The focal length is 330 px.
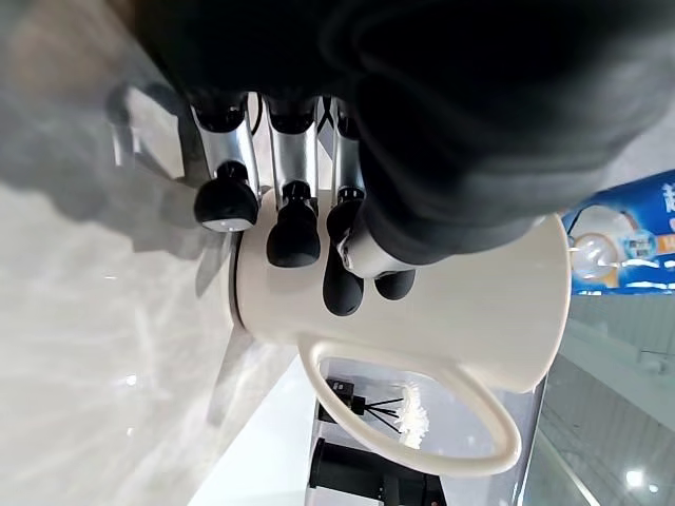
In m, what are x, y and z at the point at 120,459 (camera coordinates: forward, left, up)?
(0.096, 0.065, -0.055)

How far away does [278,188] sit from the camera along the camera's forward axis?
156 millimetres

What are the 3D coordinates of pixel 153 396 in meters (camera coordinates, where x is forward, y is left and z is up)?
(0.108, 0.062, -0.041)

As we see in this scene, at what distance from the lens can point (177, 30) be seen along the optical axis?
64mm

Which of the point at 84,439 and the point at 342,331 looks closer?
the point at 84,439

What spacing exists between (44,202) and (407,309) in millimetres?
119

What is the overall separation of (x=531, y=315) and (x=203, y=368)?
0.460 ft

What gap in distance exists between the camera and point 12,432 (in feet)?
0.211

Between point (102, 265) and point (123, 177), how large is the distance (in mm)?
23

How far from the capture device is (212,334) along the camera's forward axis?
0.470 feet

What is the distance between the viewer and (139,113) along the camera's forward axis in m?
0.087

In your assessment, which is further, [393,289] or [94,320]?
[393,289]

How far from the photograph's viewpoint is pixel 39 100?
6.2cm

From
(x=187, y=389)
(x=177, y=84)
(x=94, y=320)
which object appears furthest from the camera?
(x=187, y=389)

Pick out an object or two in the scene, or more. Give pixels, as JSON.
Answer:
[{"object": "cup", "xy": [443, 317]}]

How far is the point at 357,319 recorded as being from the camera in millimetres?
143

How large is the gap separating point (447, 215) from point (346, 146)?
8.2 cm

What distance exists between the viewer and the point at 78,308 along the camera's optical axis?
7.6 cm
